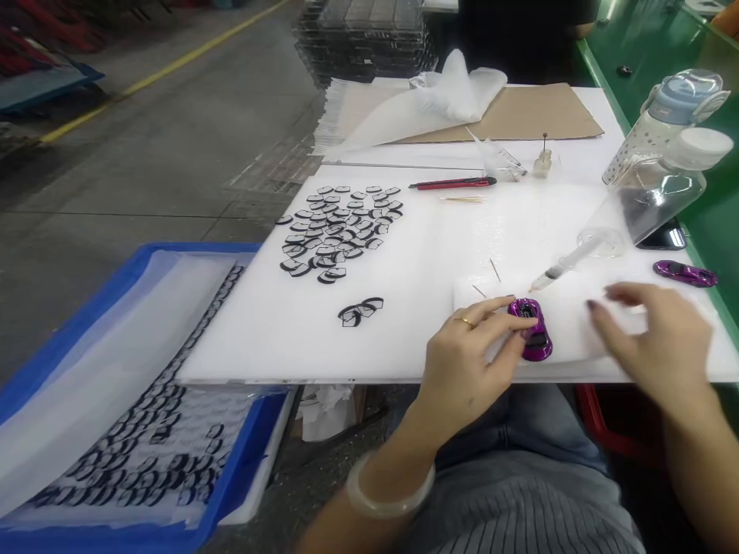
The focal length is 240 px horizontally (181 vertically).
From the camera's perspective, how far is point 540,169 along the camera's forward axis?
32.3 centimetres

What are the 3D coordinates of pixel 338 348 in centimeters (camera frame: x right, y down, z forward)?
(-2.8, 10.3, 31.0)

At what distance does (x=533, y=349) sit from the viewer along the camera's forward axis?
18.0cm

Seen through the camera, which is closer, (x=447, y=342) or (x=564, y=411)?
(x=447, y=342)

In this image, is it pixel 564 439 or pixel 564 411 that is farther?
pixel 564 411

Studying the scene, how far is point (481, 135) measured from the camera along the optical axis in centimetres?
45.9

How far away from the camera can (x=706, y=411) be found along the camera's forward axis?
0.294ft

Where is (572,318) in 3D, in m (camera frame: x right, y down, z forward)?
(0.192, 0.059, 0.192)

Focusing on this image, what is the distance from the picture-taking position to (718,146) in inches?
3.33

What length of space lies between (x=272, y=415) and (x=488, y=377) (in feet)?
1.524

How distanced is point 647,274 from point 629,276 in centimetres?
2.6

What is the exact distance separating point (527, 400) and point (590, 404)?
525 mm

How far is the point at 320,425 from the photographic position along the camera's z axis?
78.3 centimetres

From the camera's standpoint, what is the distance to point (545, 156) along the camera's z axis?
308 millimetres

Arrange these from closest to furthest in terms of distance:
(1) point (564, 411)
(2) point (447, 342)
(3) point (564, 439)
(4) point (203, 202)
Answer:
(2) point (447, 342) < (3) point (564, 439) < (1) point (564, 411) < (4) point (203, 202)

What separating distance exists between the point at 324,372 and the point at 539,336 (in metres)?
0.233

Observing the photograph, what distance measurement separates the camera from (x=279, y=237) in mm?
423

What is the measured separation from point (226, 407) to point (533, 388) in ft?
1.747

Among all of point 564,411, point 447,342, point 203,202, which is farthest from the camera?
point 203,202

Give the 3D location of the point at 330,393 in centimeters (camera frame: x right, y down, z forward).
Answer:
(-9.2, 42.7, 80.9)

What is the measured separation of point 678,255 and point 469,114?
53.1 cm

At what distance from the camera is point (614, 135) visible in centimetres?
35.2

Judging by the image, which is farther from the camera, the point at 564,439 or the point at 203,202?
the point at 203,202
